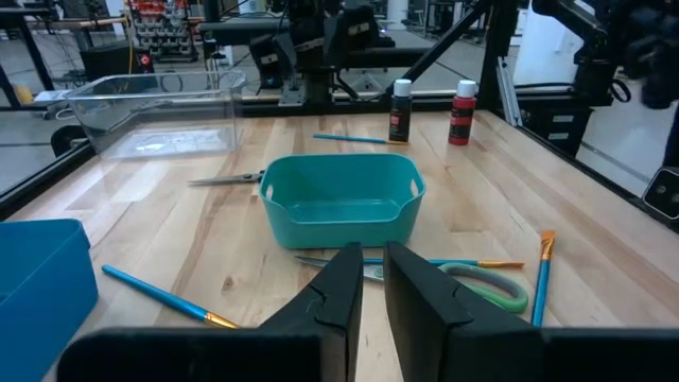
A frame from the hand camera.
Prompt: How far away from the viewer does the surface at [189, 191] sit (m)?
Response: around 0.440 metres

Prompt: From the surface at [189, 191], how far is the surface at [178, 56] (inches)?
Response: around 194.6 inches

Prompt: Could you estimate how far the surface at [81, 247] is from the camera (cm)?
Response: around 25.8 centimetres

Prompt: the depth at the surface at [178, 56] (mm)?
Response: around 4571 millimetres

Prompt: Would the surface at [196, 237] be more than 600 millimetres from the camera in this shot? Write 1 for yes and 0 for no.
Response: 0

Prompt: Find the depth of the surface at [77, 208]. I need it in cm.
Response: around 40.8 centimetres

